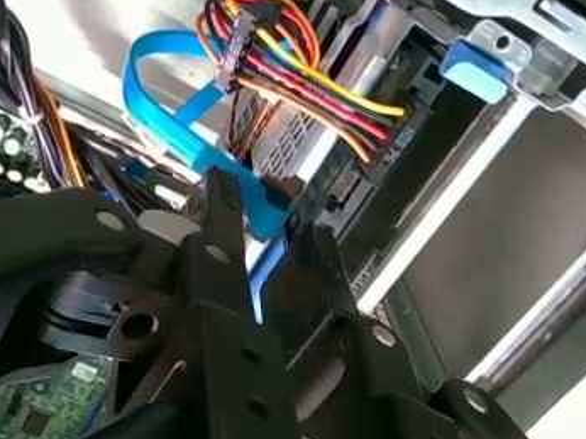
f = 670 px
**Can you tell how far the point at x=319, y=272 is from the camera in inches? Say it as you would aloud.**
Five inches

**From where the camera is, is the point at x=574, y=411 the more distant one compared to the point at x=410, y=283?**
Yes

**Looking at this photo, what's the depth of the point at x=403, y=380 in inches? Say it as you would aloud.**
Five inches

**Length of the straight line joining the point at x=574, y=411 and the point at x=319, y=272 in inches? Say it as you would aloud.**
Fifteen inches

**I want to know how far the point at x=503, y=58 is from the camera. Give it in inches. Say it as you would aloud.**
Seven inches

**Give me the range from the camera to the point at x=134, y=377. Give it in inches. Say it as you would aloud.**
Four inches

